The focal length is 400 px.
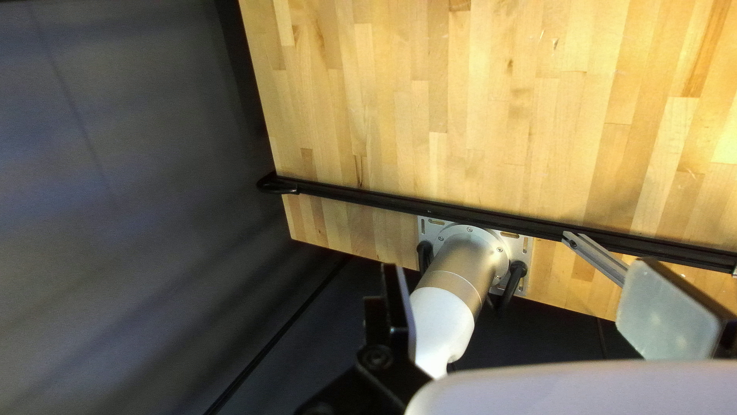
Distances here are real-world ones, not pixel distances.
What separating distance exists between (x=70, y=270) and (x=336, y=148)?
1.753 feet

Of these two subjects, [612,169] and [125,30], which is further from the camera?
[125,30]

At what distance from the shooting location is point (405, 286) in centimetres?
12.4

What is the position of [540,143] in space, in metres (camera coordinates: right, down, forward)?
(0.246, -0.101, 0.569)

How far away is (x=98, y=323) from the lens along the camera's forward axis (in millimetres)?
790

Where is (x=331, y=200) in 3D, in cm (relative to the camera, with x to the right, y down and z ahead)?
(-7.4, -3.1, 85.1)

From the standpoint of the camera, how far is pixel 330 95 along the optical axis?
2.330 ft

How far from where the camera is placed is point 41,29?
0.654m

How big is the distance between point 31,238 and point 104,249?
11.9 centimetres

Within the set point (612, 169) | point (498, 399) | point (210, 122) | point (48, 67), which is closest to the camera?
point (498, 399)

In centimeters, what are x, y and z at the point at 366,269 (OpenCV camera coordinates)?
(0.1, 19.3, 143.1)

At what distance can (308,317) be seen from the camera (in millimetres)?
1266

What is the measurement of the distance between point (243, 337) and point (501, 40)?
38.09 inches

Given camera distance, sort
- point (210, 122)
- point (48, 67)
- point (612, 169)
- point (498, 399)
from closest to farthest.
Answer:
point (498, 399)
point (612, 169)
point (48, 67)
point (210, 122)

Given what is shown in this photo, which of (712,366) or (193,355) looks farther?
(193,355)

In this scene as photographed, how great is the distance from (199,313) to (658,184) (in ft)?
3.120

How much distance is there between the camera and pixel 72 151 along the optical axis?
2.342ft

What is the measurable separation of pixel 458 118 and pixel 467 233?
0.568 ft

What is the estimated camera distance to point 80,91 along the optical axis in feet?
2.336

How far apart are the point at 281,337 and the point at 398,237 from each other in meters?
0.607

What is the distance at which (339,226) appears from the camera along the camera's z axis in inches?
34.80

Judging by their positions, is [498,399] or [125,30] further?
[125,30]

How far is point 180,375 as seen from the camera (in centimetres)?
95.9
